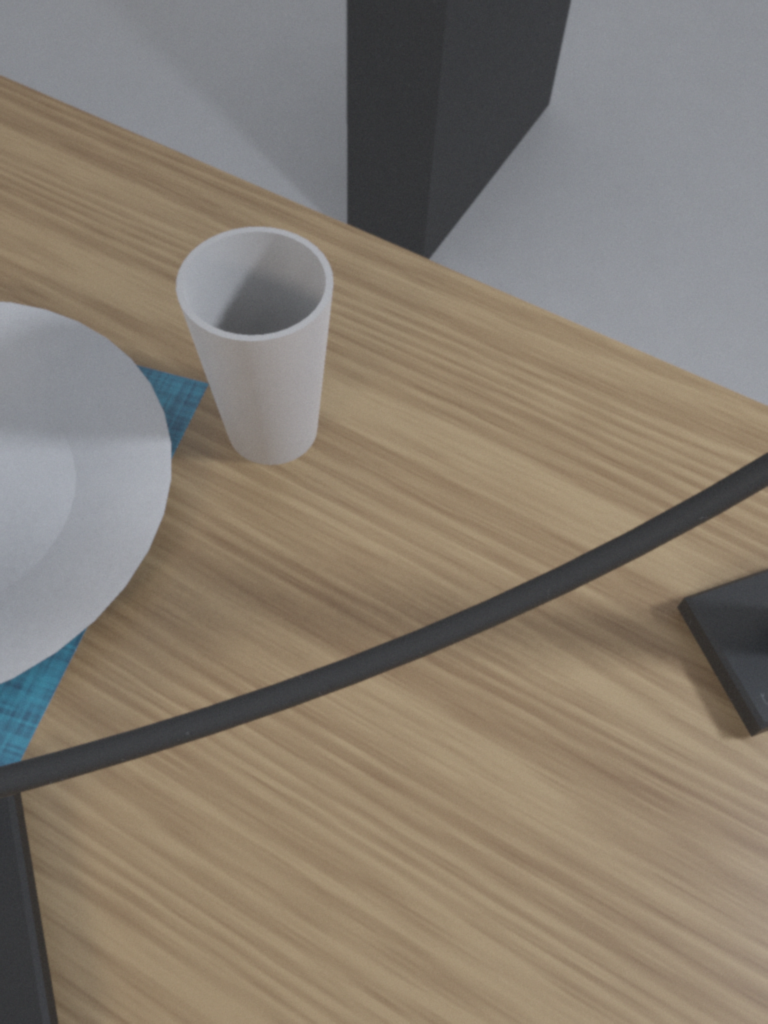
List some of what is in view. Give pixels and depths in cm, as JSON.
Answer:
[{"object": "cup", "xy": [266, 367], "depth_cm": 38.7}]

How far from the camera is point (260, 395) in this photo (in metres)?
0.406

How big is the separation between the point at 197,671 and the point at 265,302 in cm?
17.5

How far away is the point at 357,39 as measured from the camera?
1.309 m

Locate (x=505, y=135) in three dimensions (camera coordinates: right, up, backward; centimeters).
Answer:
(22.3, 69.2, -167.9)

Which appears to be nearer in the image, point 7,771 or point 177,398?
point 7,771

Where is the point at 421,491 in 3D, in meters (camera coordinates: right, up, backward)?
(0.019, 0.010, -0.459)

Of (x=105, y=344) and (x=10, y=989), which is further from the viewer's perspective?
(x=105, y=344)

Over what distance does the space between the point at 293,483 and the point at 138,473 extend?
0.075 m

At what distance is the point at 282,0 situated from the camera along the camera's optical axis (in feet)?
6.585

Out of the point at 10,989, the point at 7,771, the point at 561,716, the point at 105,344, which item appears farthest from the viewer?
the point at 105,344

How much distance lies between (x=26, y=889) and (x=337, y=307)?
33.1 cm

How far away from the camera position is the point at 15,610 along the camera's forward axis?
408 mm

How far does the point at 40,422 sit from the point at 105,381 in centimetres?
3.9

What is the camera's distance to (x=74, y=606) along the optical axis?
404 millimetres

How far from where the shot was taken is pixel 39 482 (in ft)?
1.473

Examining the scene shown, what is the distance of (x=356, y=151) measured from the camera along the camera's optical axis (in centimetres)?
147.1

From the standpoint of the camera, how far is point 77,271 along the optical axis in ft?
1.733
